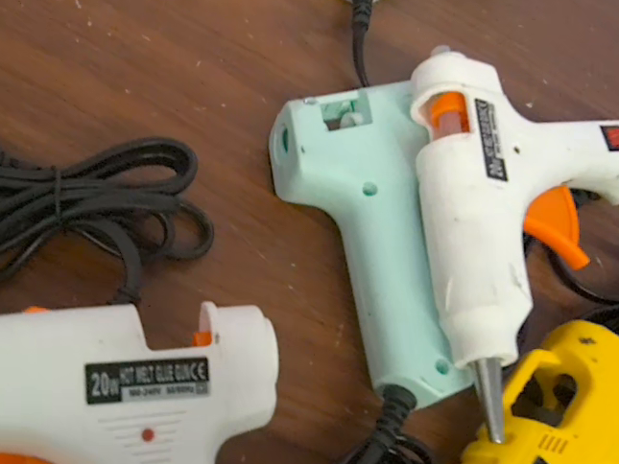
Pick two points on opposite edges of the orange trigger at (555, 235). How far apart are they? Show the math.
Physical size ≈ 2.5 cm
Endpoints: (542, 195), (564, 262)
Apparent size = √((564 − 542)² + (262 − 195)²) = 71 px
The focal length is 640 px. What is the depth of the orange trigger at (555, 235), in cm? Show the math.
Depth = focal length × physical size / apparent size = 640 × 2.5 / 71 = 22.5 cm
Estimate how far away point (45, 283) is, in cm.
20.6
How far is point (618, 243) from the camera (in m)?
0.303
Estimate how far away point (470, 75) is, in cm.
22.8
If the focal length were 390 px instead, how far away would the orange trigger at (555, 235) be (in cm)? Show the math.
Depth = focal length × physical size / apparent size = 390 × 2.5 / 71 = 13.7 cm
